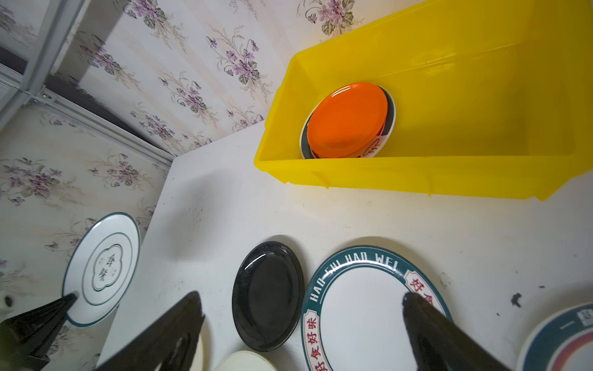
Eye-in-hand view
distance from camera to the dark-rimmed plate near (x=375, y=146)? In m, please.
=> Depth: 0.329 m.
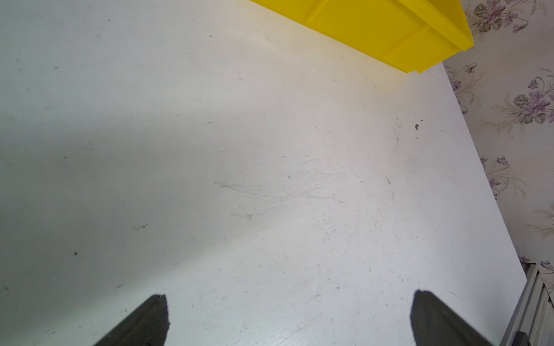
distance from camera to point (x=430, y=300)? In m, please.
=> Depth: 0.084 m.
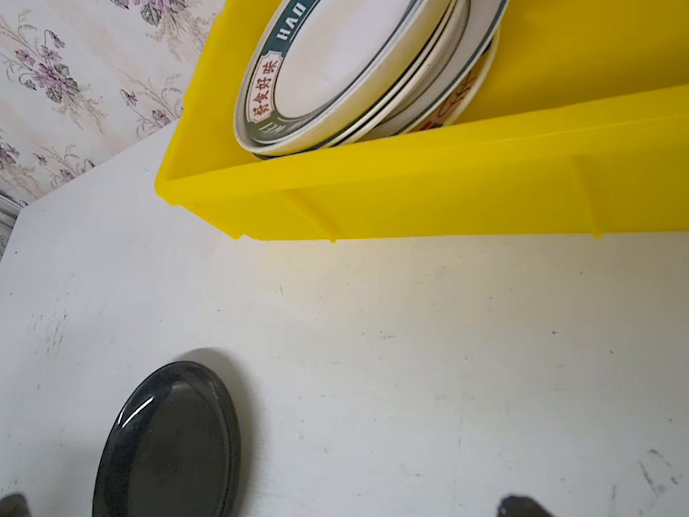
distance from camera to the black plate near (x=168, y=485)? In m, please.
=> Depth: 0.329 m.
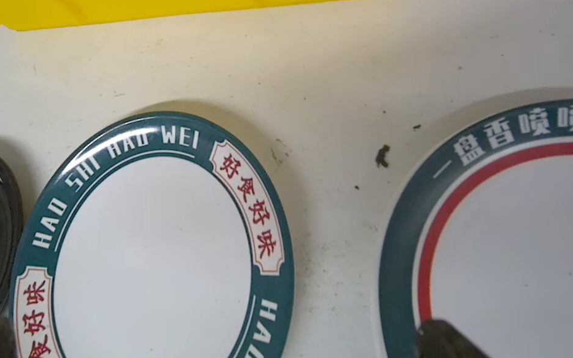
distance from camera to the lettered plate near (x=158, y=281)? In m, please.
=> Depth: 0.244 m.
